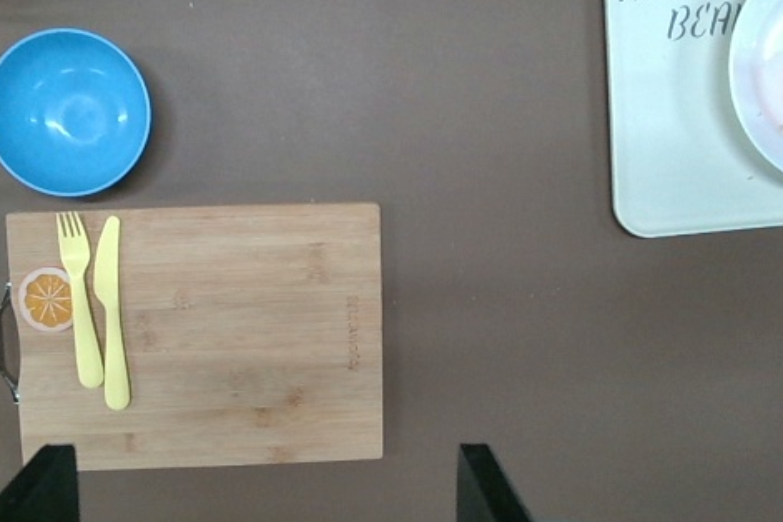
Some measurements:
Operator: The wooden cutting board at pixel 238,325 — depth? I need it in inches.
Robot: Roughly 22.7 inches
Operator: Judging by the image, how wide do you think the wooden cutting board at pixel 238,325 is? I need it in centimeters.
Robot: Roughly 32.3 centimeters
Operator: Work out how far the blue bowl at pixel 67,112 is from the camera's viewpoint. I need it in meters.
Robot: Roughly 0.558 meters
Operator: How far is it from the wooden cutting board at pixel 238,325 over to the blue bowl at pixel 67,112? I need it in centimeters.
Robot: Roughly 23.9 centimeters
